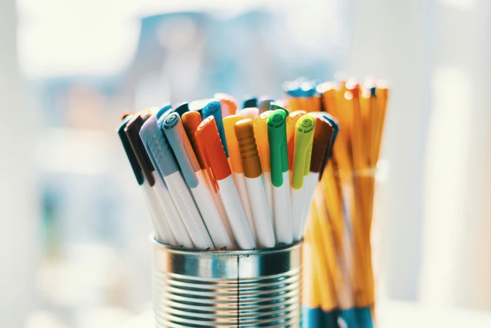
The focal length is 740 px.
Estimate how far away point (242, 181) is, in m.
0.377
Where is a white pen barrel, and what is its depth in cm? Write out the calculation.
Position in the image: (188, 211)
Opposite edges: (171, 174), (206, 249)
Size in pixels = √((206 - 171)² + (249 - 174)²) = 83 px
Real size ≈ 4.2 cm
Distance = focal length × real size / size in pixels = 740 × 4.2 / 83 = 37.4 cm
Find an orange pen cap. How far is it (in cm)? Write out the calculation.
Position in the image: (212, 151)
Opposite edges: (205, 119), (217, 190)
Size in pixels = √((217 - 205)² + (190 - 119)²) = 72 px
Real size ≈ 3.6 cm
Distance = focal length × real size / size in pixels = 740 × 3.6 / 72 = 37.0 cm
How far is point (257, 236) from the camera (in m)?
0.384
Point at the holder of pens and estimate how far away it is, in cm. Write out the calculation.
Position in the image: (227, 287)
Opposite edges: (153, 286), (300, 288)
Size in pixels = √((300 - 153)² + (288 - 286)²) = 147 px
Real size ≈ 7.5 cm
Distance = focal length × real size / size in pixels = 740 × 7.5 / 147 = 37.8 cm
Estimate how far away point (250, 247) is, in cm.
38.0
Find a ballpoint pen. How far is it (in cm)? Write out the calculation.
Position in the image: (174, 181)
Opposite edges: (149, 119), (203, 248)
Size in pixels = √((203 - 149)² + (248 - 119)²) = 140 px
Real size ≈ 7.0 cm
Distance = focal length × real size / size in pixels = 740 × 7.0 / 140 = 37.0 cm
